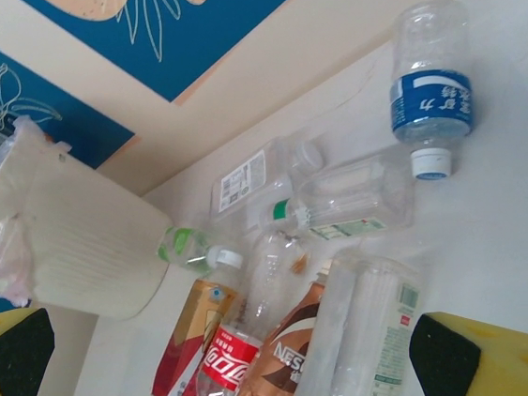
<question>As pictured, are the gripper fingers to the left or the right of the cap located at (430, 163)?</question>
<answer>Left</answer>
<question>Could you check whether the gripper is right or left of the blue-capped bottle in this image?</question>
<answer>Left</answer>
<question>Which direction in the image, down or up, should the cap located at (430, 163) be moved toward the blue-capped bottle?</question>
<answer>Up</answer>
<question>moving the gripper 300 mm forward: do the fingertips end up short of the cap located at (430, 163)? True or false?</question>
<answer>False</answer>
